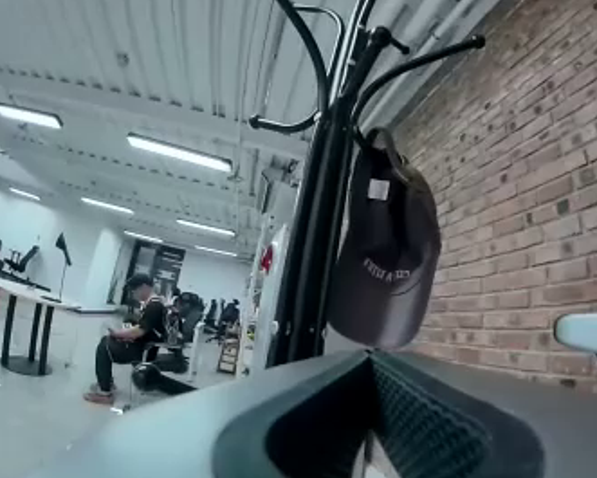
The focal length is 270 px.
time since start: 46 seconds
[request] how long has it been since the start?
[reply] 46 seconds
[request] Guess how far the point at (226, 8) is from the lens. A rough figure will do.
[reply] Roughly 166 centimetres
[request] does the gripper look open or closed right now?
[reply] can't tell for sure from this view
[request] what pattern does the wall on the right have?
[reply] brick pattern
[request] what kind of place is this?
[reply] an indoor office or workshop space
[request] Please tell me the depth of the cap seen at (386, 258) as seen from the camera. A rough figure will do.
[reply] Roughly 37 centimetres
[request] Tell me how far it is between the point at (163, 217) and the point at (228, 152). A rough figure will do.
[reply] Roughly 159 centimetres
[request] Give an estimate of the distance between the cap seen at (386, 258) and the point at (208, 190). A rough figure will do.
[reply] Roughly 398 centimetres
